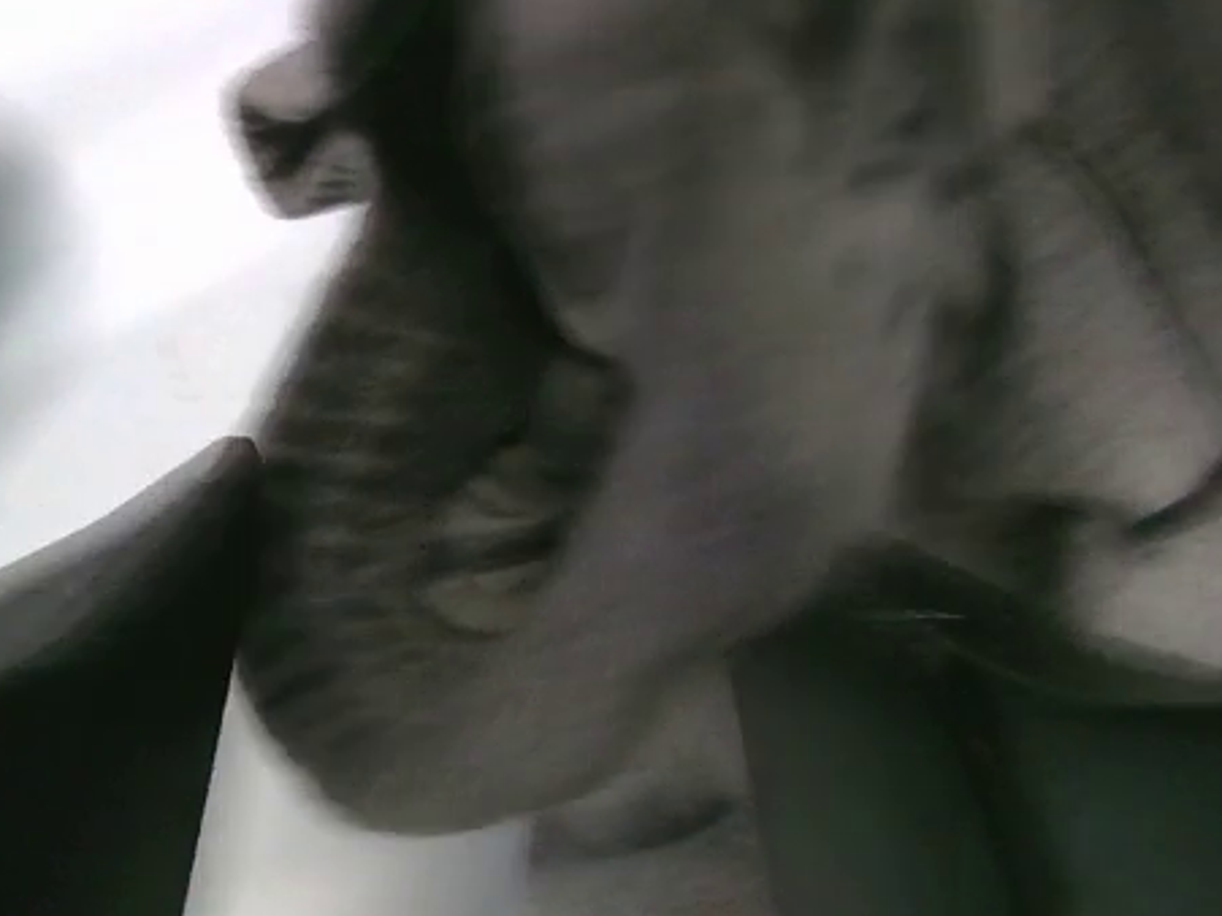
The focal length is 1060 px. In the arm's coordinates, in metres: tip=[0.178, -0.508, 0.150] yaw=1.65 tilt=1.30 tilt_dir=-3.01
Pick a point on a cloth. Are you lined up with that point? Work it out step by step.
Cloth: pixel (841, 77)
Where the gripper would land, going straight down: (478, 467)
Error right in the picture ≈ 0.049 m
Error up in the picture ≈ 0.024 m
Picture right, in the arm's axes = (cos(yaw), sin(yaw)) = (cos(1.65), sin(1.65)) = (-0.079, 0.997)
Picture up, in the arm's axes = (-sin(yaw), cos(yaw)) = (-0.997, -0.079)
Move = error right × picture right + error up × picture up = 0.049 × (-0.079, 0.997) + 0.024 × (-0.997, -0.079) = (-0.028, 0.047) m
Goal = tip + move = (0.178, -0.508) + (-0.028, 0.047) = (0.150, -0.461) m
Distance to move = √((-0.028)² + 0.047²) = 0.055 m
Lined up (within 0.02 m)? 0.055 ≥ 0.02, so no
